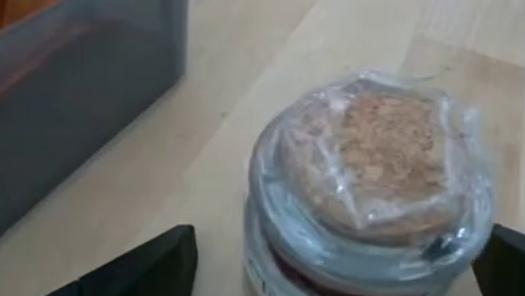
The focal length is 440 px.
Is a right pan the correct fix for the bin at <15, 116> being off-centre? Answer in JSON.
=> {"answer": "no"}
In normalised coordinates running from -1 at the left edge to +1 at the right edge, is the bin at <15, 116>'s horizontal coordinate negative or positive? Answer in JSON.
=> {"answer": "negative"}
